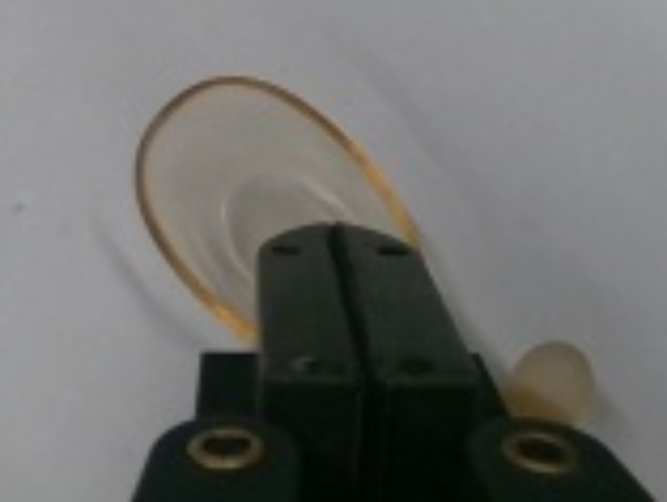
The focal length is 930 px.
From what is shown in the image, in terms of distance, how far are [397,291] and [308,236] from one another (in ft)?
0.05

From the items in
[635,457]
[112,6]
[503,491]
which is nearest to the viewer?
[503,491]

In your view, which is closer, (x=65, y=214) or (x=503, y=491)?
(x=503, y=491)

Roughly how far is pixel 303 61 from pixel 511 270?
43 mm

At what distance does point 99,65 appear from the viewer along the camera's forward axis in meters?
0.14

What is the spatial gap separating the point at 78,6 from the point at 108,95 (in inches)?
0.71

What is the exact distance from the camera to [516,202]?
12.8 centimetres

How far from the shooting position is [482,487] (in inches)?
2.59

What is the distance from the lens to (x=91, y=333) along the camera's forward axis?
4.59 inches

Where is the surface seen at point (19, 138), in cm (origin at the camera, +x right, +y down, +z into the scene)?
(-4.5, -1.6, 12.9)

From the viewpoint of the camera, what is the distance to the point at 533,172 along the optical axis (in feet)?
0.43

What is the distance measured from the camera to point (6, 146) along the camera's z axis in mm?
128

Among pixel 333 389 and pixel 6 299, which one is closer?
pixel 333 389

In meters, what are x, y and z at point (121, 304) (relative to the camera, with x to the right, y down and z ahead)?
(-0.028, 0.007, 0.119)

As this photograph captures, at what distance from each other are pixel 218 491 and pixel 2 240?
7.2 centimetres

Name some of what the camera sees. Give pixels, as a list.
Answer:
- clear spoon (252,202)

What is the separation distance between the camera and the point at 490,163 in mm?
131

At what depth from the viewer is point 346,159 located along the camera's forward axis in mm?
130
